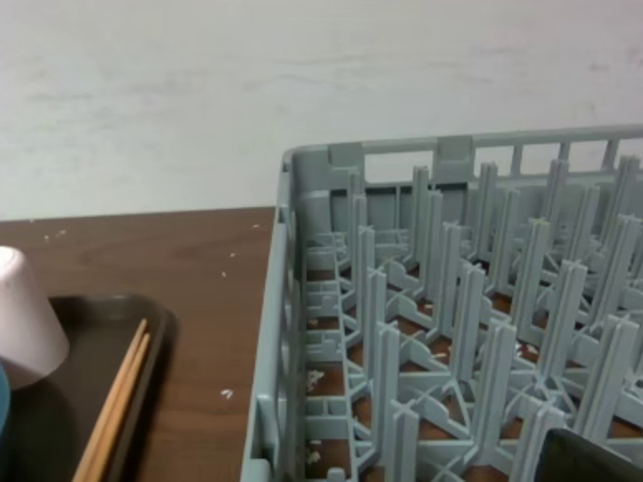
Question: A person stands in front of the camera, facing it. Which of their hands, right or left, is nearer to the brown serving tray seen at (x=57, y=406)?
Answer: right

Question: Is a left pan the correct fix for the brown serving tray seen at (x=57, y=406) being off-centre?
Answer: yes

